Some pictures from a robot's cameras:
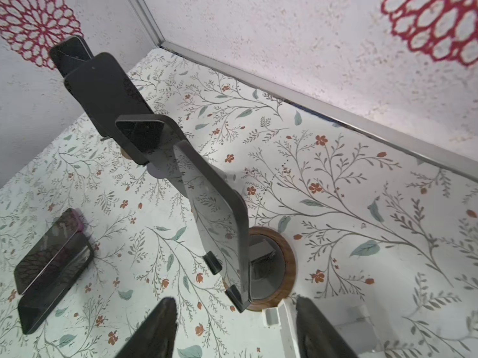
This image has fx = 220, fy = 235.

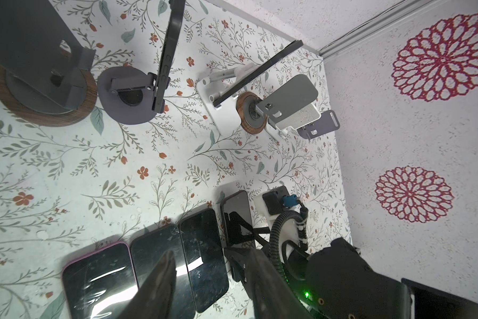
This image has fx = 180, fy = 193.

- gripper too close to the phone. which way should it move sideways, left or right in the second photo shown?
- Right
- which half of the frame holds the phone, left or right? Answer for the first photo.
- Left
